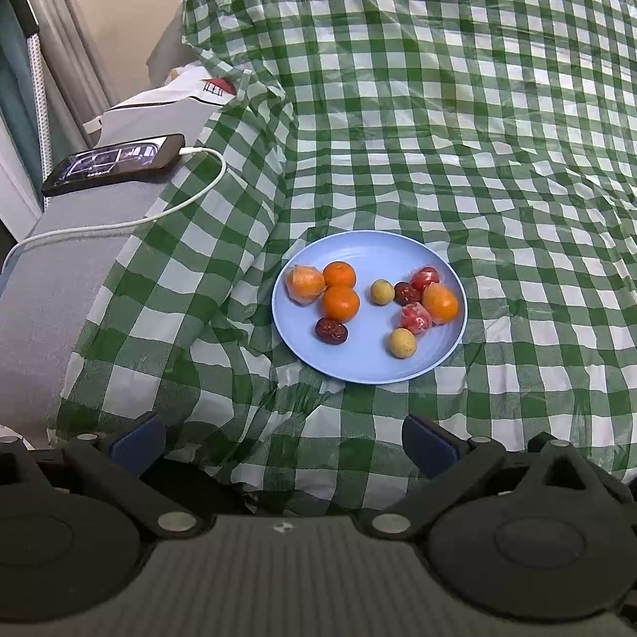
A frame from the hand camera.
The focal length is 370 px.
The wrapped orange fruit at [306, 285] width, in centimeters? 4.0
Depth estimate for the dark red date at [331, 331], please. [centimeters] 34.9
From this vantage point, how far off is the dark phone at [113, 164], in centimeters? 32.4
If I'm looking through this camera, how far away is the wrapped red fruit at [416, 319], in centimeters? 33.5
